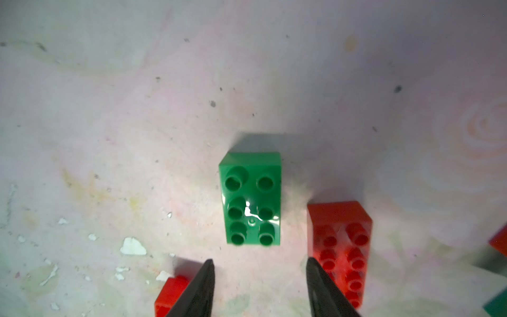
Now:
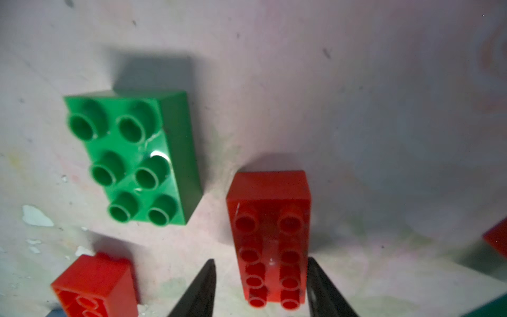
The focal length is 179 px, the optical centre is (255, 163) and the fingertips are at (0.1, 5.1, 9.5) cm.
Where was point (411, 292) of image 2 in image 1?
[439, 293]
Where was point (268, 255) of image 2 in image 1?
[340, 264]
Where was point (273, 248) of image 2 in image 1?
[344, 258]
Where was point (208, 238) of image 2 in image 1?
[276, 257]
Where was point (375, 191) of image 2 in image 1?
[407, 212]
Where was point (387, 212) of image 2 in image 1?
[417, 228]
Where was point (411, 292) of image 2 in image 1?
[440, 293]
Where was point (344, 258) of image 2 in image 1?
[385, 267]
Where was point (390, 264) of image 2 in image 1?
[422, 269]
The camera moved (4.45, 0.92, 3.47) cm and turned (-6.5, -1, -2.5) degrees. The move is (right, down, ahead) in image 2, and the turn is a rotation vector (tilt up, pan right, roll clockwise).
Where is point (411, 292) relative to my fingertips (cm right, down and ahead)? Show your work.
In image 1: (439, 293)
Lens distortion: small
With the camera's turn undone = (439, 293) rotated by (6.5, 1, 2.5) degrees = (426, 273)
Disparity in y = 273 - 292 = -19 px
Pixels from centre = 273 - 163 = 110 px
Depth = (focal length * move down - pixels from centre * move ahead) / disparity = (179 * 0.92 - 110 * 3.47) / (-19) = (164.68 - 381.7) / (-19) = -217.02 / (-19) = 11.4 cm
Right of the camera ≈ 10.0 cm
Down from the camera ≈ 7.7 cm
From the fingertips = (right, down, depth) - fingertips = (10.0, 7.7, 11.4) - (0.1, 5.1, 9.5) = (9.9, 2.6, 1.9) cm
Between the fingers? no
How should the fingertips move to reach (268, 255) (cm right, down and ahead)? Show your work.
In image 1: (340, 264)
Lens distortion: small
With the camera's turn undone = (340, 264) rotated by (6.5, 1, 2.5) degrees = (335, 243)
Disparity in x = 335 - 268 = 67 px
Pixels from centre = 335 - 255 = 80 px
Depth = (focal length * move right - pixels from centre * move ahead) / disparity = (179 * 4.45 - 80 * 3.47) / 67 = (796.55 - 277.6) / 67 = 518.95 / 67 = 7.7 cm
Right of the camera ≈ 0.5 cm
Down from the camera ≈ 3.7 cm
From the fingertips = (right, down, depth) - fingertips = (0.5, 3.7, 7.7) - (0.1, 5.1, 9.5) = (0.4, -1.4, -1.8) cm
Between the fingers? no
